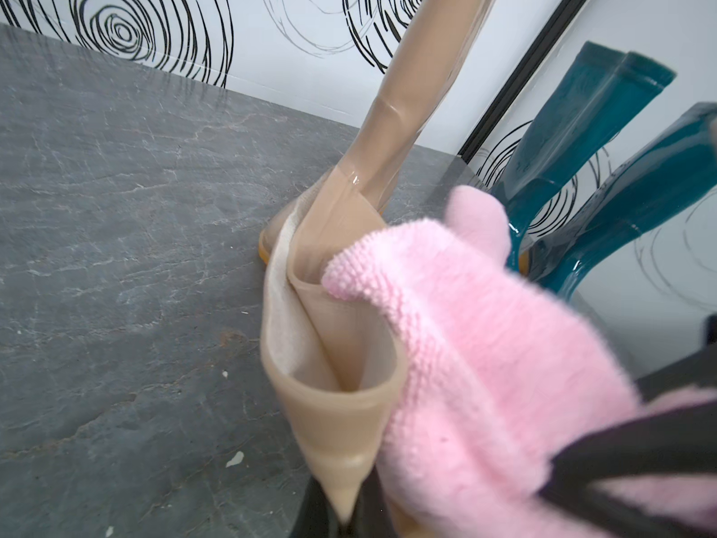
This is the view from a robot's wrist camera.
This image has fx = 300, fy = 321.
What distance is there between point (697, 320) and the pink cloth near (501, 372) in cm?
65.4
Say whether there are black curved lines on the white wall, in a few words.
Yes, there are.
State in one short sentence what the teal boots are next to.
The teal boots are next to the white wall.
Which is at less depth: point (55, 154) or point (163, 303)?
point (163, 303)
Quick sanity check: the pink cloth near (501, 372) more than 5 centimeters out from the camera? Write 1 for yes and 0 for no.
1
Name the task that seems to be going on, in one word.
Wiping
